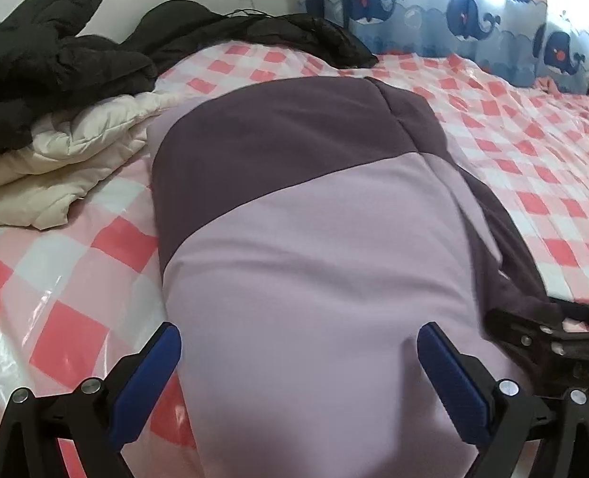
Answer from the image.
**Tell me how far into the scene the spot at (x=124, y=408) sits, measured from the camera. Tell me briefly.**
Somewhere near 59 mm.

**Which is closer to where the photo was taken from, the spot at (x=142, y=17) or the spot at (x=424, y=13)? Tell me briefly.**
Should be the spot at (x=142, y=17).

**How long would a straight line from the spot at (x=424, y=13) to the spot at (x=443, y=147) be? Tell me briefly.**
Just about 1093 mm.

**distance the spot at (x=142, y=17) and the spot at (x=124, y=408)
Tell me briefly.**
They're about 987 mm apart.

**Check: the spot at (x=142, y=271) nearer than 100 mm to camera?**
no

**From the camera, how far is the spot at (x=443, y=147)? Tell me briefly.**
About 183 mm from the camera.

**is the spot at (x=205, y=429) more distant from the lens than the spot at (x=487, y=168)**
no

